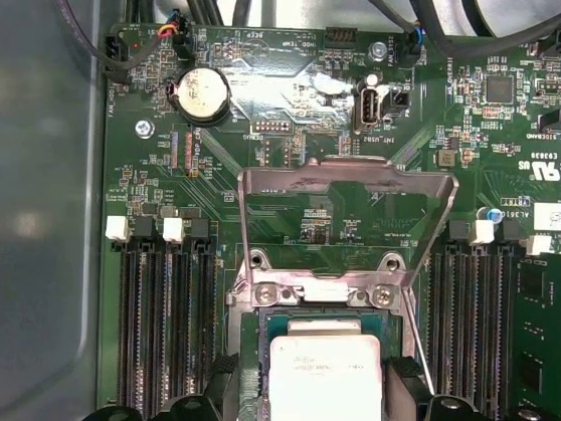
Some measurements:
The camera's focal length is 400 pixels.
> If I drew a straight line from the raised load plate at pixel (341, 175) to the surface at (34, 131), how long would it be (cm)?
10.9
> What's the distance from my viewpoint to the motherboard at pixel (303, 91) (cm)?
16.6
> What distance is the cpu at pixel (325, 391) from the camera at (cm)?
14.4
